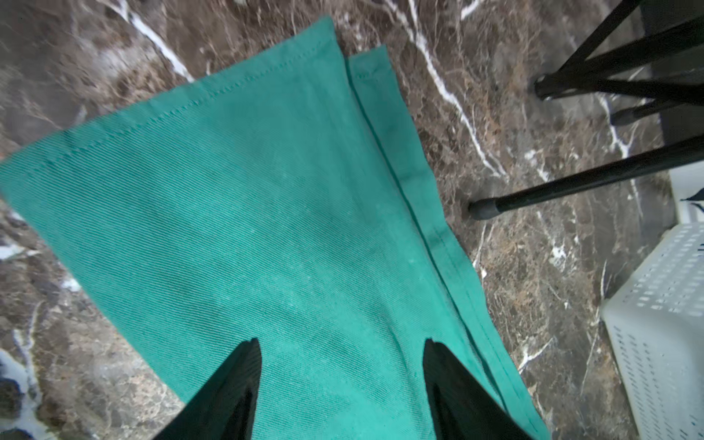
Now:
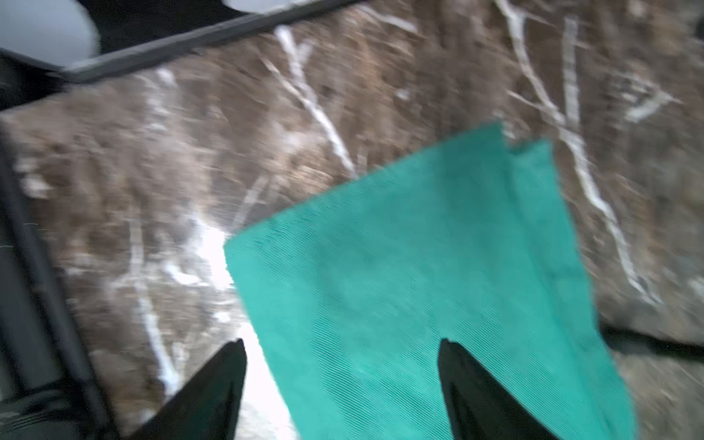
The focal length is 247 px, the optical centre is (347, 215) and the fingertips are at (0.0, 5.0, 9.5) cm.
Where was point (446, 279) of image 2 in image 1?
[302, 188]
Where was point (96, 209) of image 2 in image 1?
out of view
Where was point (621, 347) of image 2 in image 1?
[480, 216]
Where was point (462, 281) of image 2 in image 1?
[318, 188]
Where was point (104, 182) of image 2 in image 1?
out of view
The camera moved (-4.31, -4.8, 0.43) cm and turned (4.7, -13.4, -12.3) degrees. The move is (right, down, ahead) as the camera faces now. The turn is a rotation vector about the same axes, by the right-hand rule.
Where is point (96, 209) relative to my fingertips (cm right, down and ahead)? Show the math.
In image 1: out of view, so can't triangulate
Depth ≈ 16.8 cm
Right of the camera = (x - centre x) · depth / focal length = (96 - 347) · 16.8 / 247 = -17.1 cm
Down from the camera = (y - centre y) · depth / focal length = (209 - 215) · 16.8 / 247 = -0.4 cm
Offset = (right, down, depth) - fingertips = (-17.1, -0.4, 16.8) - (0.0, 5.0, 9.5) = (-17.1, -5.4, 7.3) cm
Between the fingers? no
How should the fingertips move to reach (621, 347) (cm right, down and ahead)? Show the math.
In image 1: (480, 216)
Lens distortion: small, but non-square pixels can throw off triangulation
Depth ≈ 18.9 cm
Right of the camera ≈ 21.1 cm
Down from the camera ≈ 9.6 cm
Offset = (right, down, depth) - fingertips = (21.1, 9.6, 18.9) - (0.0, 5.0, 9.5) = (21.1, 4.6, 9.4) cm
Between the fingers? no
